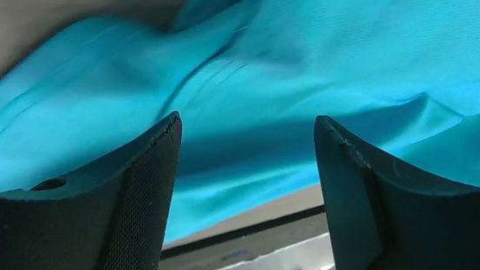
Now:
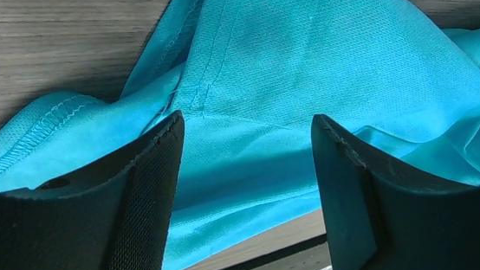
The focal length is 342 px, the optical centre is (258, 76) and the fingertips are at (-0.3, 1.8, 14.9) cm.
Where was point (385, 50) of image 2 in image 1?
out of view
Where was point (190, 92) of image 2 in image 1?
[255, 33]
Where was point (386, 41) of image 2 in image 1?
out of view
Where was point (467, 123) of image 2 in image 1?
out of view
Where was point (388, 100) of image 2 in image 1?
[465, 63]
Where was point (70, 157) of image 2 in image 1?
[101, 101]
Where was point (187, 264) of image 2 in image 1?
[204, 226]
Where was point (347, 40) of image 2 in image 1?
out of view
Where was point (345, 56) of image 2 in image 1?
[435, 6]
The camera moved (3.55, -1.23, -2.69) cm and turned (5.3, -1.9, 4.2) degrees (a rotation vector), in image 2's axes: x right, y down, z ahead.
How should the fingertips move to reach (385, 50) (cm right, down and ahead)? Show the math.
Same point in image 1: out of view, so can't triangulate
Depth by eye ≈ 17.6 cm
Right of the camera = (x − centre x) × depth ÷ focal length = (385 − 258) × 17.6 ÷ 342 = 6.5 cm
Down from the camera = (y − centre y) × depth ÷ focal length = (50 − 76) × 17.6 ÷ 342 = -1.3 cm
Offset = (right, down, depth) − fingertips = (6.5, -1.3, 17.6) − (-0.3, 1.8, 14.9) = (6.8, -3.1, 2.7) cm
Between the fingers? no
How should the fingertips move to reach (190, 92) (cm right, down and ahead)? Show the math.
Same point in image 1: (255, 33)
Lens distortion: small
With the camera's turn undone = (255, 33) rotated by (-5.3, 1.9, -4.2) degrees = (264, 65)
Shift in x = 264 − 190 = 74 px
Pixels from centre = 264 − 258 = 6 px
Depth = (focal length × move right − pixels from centre × move ahead) ÷ shift = (342 × 3.55 − 6 × (-2.69)) ÷ 74 = (1214.1 − (-16.14)) ÷ 74 = 1230.24 ÷ 74 = 16.6 cm
Right of the camera = (x − centre x) × depth ÷ focal length = (190 − 258) × 16.6 ÷ 342 = -3.3 cm
Down from the camera = (y − centre y) × depth ÷ focal length = (92 − 76) × 16.6 ÷ 342 = 0.8 cm
Offset = (right, down, depth) − fingertips = (-3.3, 0.8, 16.6) − (-0.3, 1.8, 14.9) = (-3.0, -1.0, 1.7) cm
Between the fingers? no
